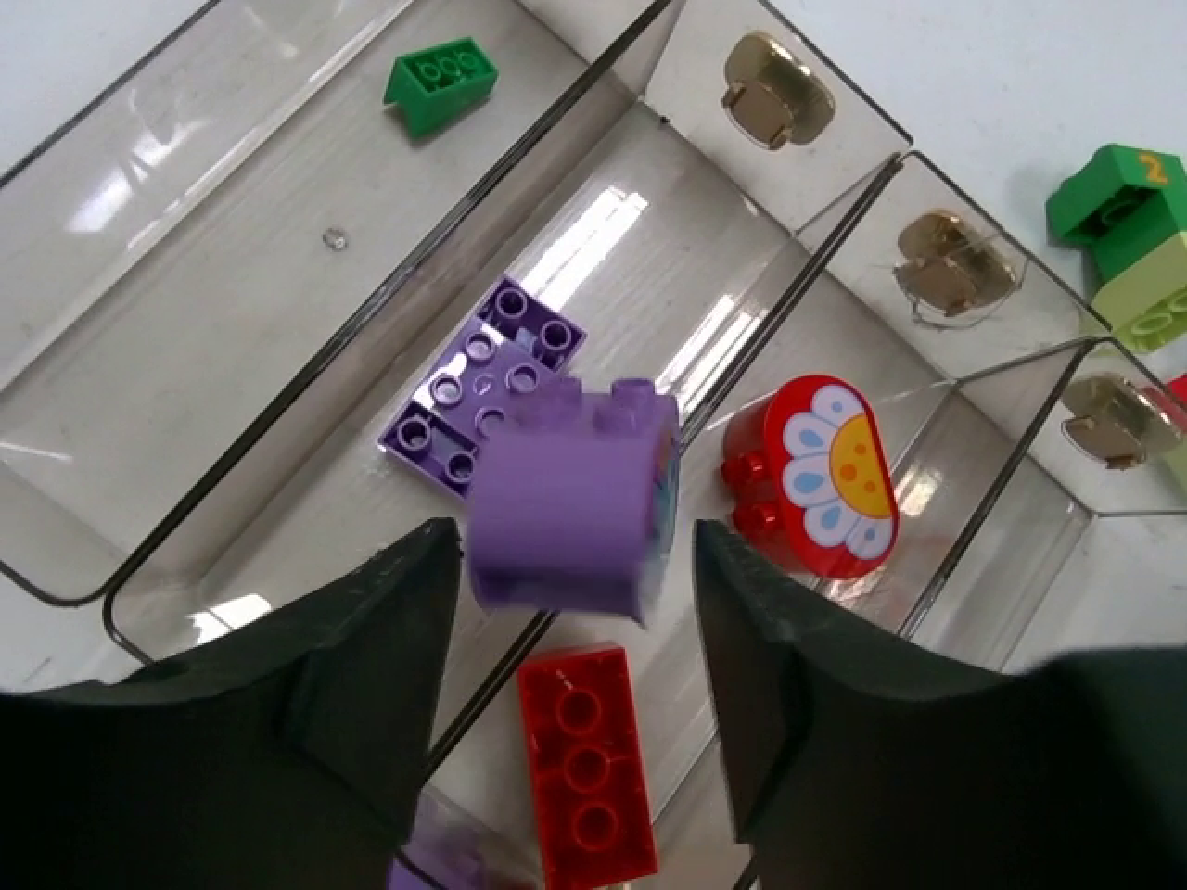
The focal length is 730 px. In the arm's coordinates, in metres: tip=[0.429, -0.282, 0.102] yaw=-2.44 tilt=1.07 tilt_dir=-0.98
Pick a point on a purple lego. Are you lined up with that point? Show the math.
Purple lego: pixel (575, 483)
Spot straight below the gripper: (570, 534)
Offset right in the picture ≈ -0.002 m
Offset up in the picture ≈ 0.007 m
Picture right, in the arm's axes = (cos(yaw), sin(yaw)) = (cos(-2.44), sin(-2.44)) = (-0.764, -0.645)
Picture up, in the arm's axes = (-sin(yaw), cos(yaw)) = (0.645, -0.764)
Move = offset right · picture right + offset up · picture up = -0.002 · (-0.764, -0.645) + 0.007 · (0.645, -0.764) = (0.006, -0.004) m
Goal = tip + move = (0.429, -0.282) + (0.006, -0.004) = (0.435, -0.286) m
Length of the move = √(0.006² + (-0.004)²) = 0.007 m
Lined up (within 0.02 m)? 0.007 < 0.02, so yes
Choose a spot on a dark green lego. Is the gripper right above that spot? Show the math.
Dark green lego: pixel (434, 82)
Spot straight below the gripper: (570, 534)
Offset right in the picture ≈ -0.033 m
Offset up in the picture ≈ 0.144 m
Picture right, in the arm's axes = (cos(yaw), sin(yaw)) = (cos(-2.44), sin(-2.44)) = (-0.764, -0.645)
Picture up, in the arm's axes = (-sin(yaw), cos(yaw)) = (0.645, -0.764)
Move = offset right · picture right + offset up · picture up = -0.033 · (-0.764, -0.645) + 0.144 · (0.645, -0.764) = (0.118, -0.089) m
Goal = tip + move = (0.429, -0.282) + (0.118, -0.089) = (0.547, -0.371) m
Length of the move = √(0.118² + (-0.089)²) = 0.148 m
Lined up (within 0.02 m)? 0.148 ≥ 0.02, so no
